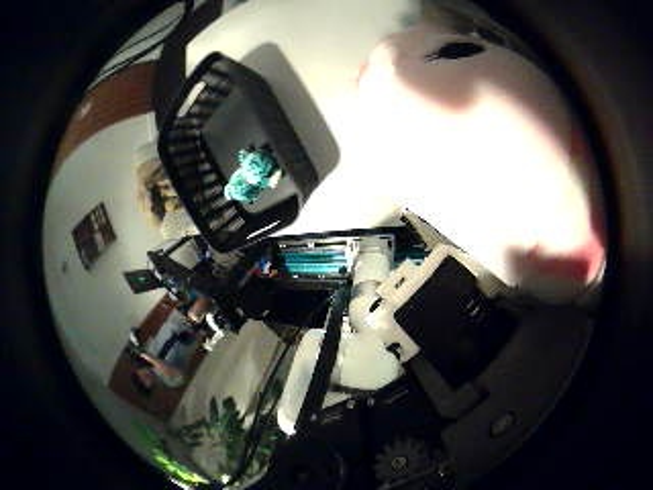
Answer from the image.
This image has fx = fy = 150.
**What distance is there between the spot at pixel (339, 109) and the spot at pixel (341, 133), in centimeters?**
4.9 centimeters

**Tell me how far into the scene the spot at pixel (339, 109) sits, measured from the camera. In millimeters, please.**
230 millimeters

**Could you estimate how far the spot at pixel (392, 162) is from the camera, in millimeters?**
260 millimeters

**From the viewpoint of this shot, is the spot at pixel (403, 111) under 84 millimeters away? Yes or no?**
No

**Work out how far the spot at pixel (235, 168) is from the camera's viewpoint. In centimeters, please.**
34.4 centimeters

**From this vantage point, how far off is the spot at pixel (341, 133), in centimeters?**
25.6 centimeters

